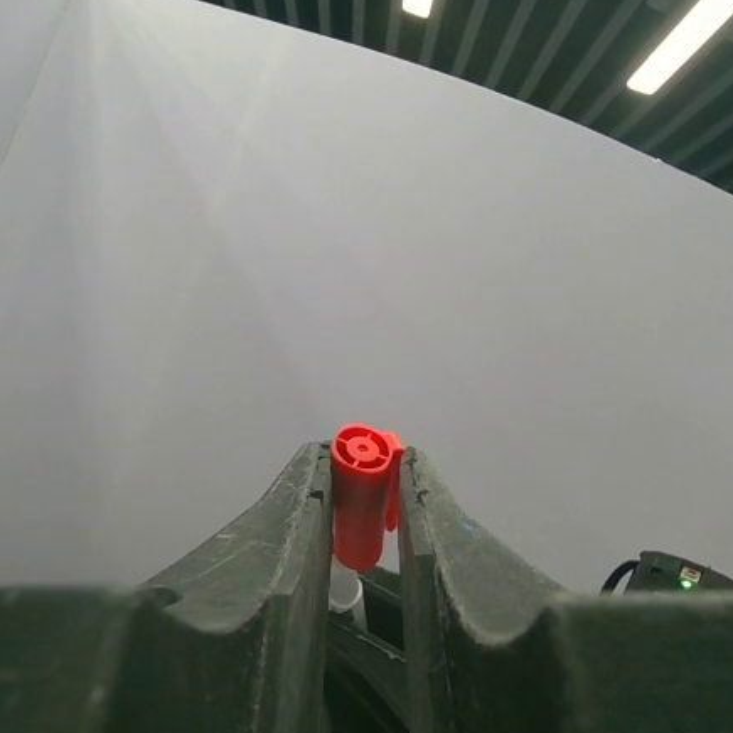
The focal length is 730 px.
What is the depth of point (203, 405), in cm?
76.4
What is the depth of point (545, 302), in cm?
78.3
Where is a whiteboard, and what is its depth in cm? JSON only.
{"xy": [305, 241], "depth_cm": 77.6}
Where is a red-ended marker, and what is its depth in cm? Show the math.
Pixel: (364, 450)
Edge pixels: (357, 570), (368, 428)
Size in the image = sqrt((368 - 357)**2 + (570 - 428)**2) = 142 px
Actual size ~ 2.8 cm
Distance from the camera = focal length * actual size / size in the image = 730 * 2.8 / 142 = 14.4 cm
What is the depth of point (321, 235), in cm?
77.7
